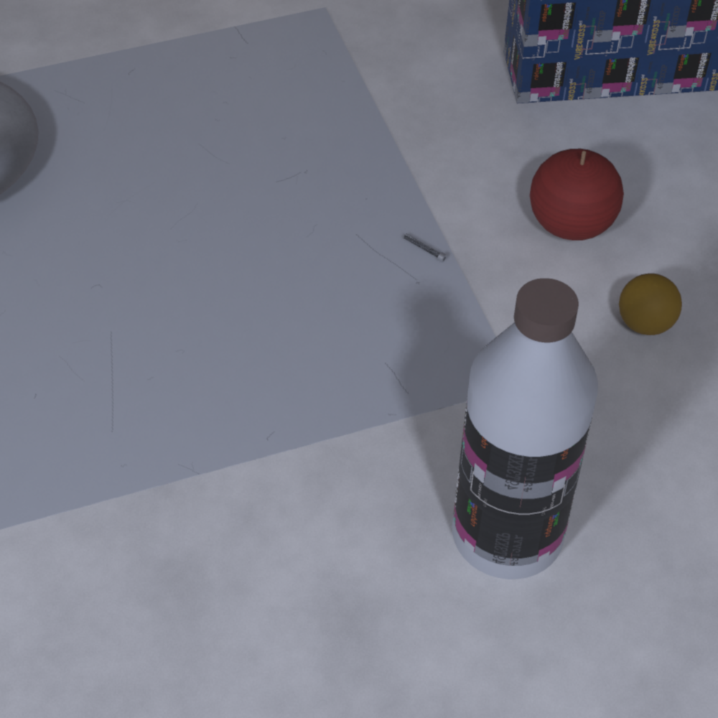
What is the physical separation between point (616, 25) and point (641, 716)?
0.495 meters

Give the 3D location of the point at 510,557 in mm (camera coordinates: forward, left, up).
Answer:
(862, -85, -111)

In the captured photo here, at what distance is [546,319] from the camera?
28.81 inches

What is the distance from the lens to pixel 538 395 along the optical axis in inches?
29.85

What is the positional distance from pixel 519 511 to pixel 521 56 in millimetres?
404

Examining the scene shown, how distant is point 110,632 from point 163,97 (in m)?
0.438

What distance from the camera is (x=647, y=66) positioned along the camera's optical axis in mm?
1113

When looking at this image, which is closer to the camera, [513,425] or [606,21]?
[513,425]

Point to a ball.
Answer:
[650,304]

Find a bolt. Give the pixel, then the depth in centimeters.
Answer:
[426,248], 103.2 centimeters

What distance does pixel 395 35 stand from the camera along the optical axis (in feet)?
3.851

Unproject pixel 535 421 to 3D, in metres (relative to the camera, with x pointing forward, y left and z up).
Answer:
(0.765, -0.088, -0.031)

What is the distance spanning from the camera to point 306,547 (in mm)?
892

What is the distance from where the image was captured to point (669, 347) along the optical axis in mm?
988

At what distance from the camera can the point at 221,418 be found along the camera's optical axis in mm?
947

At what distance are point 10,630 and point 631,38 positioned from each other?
1.935 feet

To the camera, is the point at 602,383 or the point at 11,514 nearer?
the point at 11,514

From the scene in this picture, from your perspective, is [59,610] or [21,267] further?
[21,267]

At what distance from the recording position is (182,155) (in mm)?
1089
